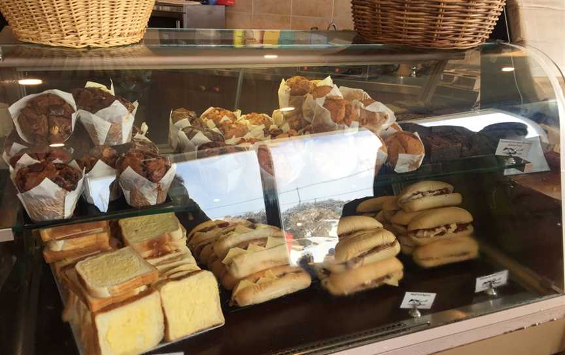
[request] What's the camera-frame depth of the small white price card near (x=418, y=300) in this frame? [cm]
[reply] about 138.0 cm
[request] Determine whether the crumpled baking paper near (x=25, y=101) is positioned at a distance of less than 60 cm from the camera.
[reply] no
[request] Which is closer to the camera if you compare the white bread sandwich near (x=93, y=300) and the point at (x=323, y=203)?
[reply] the white bread sandwich near (x=93, y=300)
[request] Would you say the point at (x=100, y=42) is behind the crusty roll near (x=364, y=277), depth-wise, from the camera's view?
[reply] no
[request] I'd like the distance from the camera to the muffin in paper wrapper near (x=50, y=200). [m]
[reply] about 1.051 m
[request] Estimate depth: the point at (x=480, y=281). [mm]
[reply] about 1454 mm
